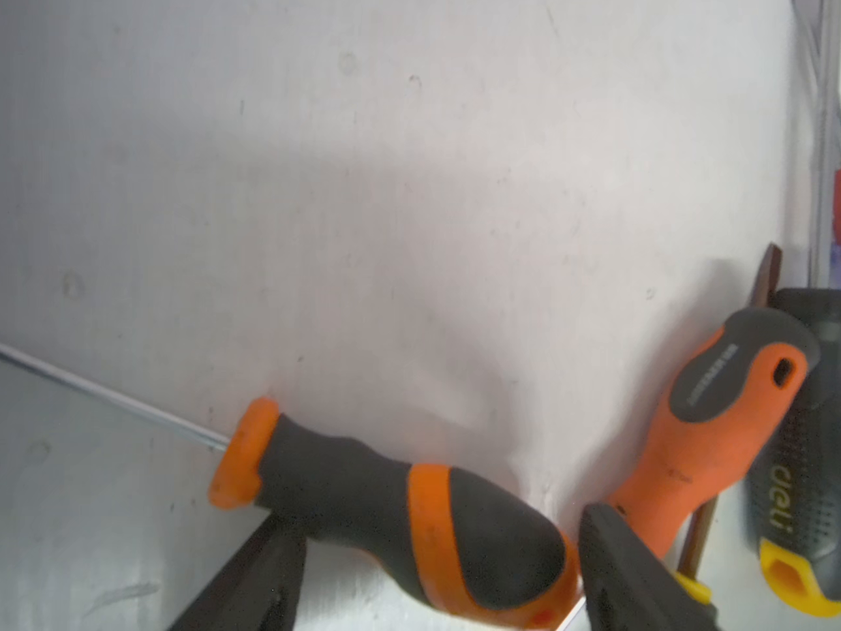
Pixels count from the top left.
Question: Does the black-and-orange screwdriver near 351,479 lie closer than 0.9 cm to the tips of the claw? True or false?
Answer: False

